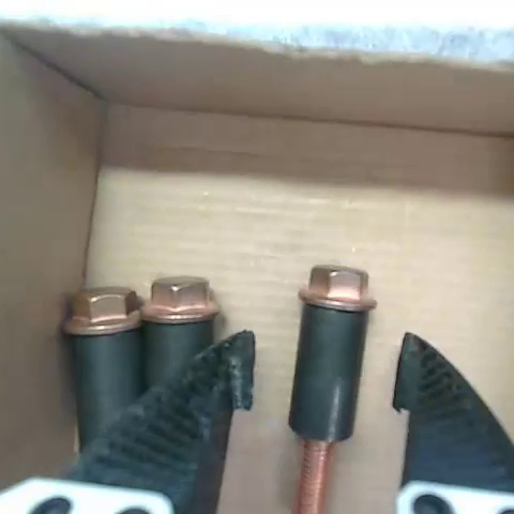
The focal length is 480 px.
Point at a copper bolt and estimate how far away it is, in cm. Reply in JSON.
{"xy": [181, 299], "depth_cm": 12.1}
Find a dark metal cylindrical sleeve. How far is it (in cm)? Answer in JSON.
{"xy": [331, 334], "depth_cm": 12.4}
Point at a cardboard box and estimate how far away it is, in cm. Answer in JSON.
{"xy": [119, 157], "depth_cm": 13.8}
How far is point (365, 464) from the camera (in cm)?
14.3
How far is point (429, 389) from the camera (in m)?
0.11
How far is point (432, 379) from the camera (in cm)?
10.9
